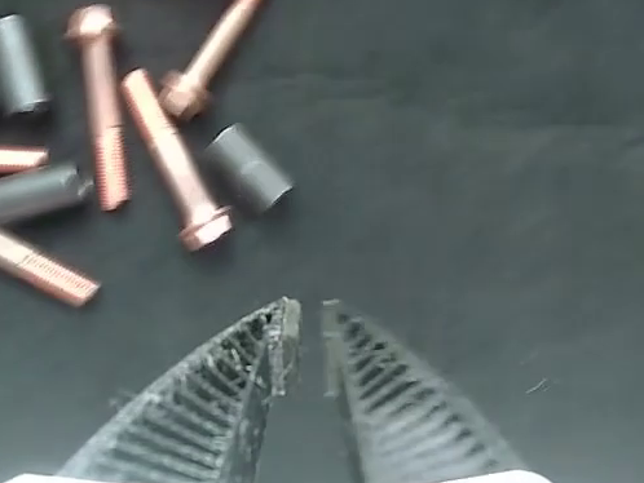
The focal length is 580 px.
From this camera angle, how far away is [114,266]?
24.6 centimetres

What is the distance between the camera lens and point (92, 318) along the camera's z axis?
0.811 feet

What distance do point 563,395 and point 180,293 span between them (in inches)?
6.66

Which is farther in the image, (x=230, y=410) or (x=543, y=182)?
(x=543, y=182)

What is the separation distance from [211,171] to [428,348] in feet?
0.39

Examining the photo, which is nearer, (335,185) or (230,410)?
(230,410)

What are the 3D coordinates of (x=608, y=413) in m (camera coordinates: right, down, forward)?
(0.124, 0.075, 0.250)

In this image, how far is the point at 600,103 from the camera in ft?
0.80

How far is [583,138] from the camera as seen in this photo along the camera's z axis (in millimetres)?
245

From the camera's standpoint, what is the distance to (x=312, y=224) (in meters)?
0.25

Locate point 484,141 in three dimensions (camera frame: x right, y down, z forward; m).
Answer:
(0.069, -0.042, 0.245)

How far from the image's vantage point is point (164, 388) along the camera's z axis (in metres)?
0.10

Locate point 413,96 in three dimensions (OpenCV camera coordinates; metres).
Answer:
(0.038, -0.061, 0.244)

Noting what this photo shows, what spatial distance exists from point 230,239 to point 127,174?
1.97 inches

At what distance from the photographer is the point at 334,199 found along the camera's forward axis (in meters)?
0.24

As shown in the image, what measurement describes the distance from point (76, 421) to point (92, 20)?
6.49 inches

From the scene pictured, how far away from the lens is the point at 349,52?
244 millimetres

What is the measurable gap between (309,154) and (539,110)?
0.326 feet

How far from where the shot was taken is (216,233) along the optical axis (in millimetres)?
232

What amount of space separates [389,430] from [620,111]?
209 millimetres

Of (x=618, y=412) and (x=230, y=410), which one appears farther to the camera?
(x=618, y=412)
